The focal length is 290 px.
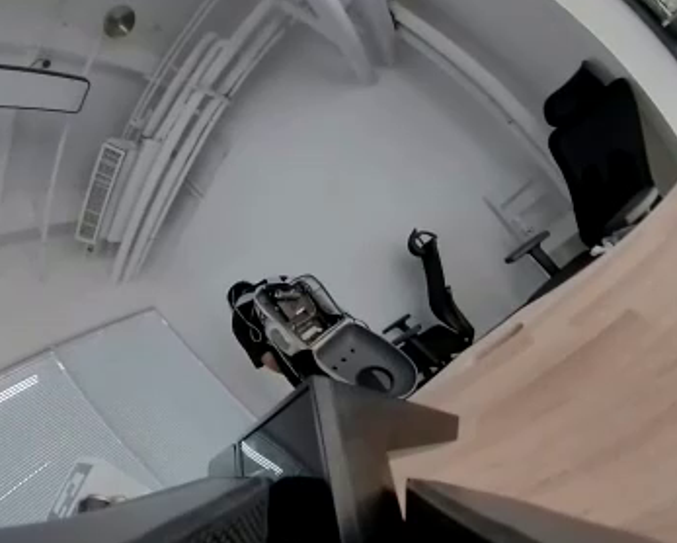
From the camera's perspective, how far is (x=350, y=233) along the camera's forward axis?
2.220 metres

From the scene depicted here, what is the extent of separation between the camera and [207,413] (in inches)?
87.26

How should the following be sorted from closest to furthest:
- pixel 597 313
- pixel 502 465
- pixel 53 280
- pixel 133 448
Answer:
pixel 502 465 < pixel 597 313 < pixel 133 448 < pixel 53 280

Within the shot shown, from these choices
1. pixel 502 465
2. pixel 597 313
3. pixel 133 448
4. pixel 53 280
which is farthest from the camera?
pixel 53 280

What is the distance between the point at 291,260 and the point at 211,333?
3.655 feet

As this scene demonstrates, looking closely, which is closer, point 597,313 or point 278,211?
point 597,313

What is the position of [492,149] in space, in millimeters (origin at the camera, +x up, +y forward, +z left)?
(839, 1854, -1009)

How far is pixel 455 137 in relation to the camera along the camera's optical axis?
6.317 ft

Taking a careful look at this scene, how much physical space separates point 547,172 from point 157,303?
10.947 feet

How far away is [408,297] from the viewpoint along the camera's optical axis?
213.1cm

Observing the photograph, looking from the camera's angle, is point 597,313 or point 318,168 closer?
point 597,313

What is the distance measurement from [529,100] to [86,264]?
11.983ft

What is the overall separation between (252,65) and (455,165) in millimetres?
1612

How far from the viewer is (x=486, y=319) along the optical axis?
198.0cm

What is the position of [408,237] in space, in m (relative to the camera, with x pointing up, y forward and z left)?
(0.248, 2.102, -0.494)

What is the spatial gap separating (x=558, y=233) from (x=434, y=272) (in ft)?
2.691

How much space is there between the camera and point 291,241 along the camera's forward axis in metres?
2.357

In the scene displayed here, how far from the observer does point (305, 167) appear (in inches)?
89.21

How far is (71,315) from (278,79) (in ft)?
8.402

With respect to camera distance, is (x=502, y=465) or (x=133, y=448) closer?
(x=502, y=465)

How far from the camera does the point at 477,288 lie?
1.990 m

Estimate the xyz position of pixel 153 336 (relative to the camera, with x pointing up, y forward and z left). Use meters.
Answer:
(-0.543, 2.395, 1.708)

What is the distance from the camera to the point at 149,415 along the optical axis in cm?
185.4
